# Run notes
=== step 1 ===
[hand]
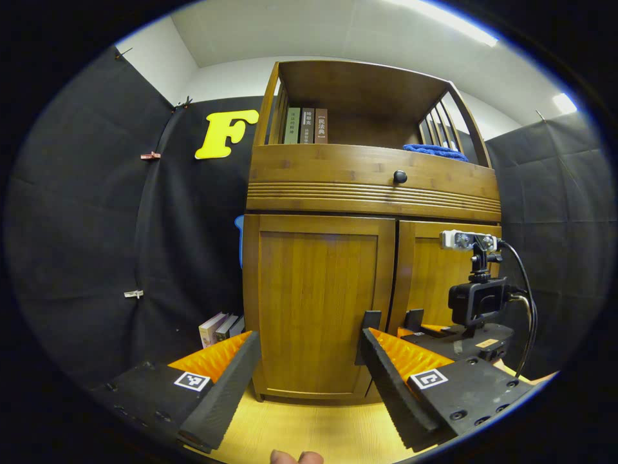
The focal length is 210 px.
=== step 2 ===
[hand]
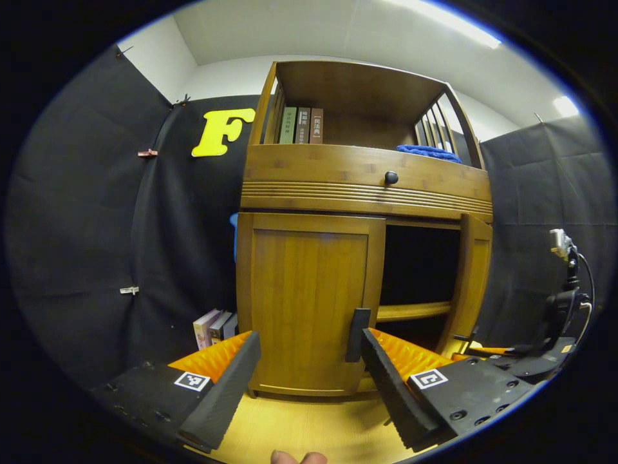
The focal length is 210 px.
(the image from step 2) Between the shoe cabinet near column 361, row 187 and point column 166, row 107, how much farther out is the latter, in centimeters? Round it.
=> About 36 cm.
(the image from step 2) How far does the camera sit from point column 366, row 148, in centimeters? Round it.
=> Somewhere near 37 cm.
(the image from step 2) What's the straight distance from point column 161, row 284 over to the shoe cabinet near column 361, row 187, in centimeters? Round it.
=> Roughly 95 cm.
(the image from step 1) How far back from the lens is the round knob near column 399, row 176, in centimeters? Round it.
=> Estimated at 33 cm.
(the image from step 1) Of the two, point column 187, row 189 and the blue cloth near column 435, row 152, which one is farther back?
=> It would be point column 187, row 189.
